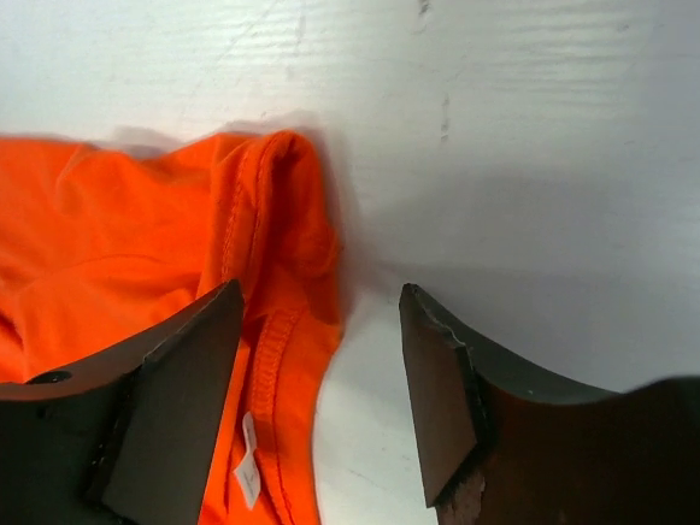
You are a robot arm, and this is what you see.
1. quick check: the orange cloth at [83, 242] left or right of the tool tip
left
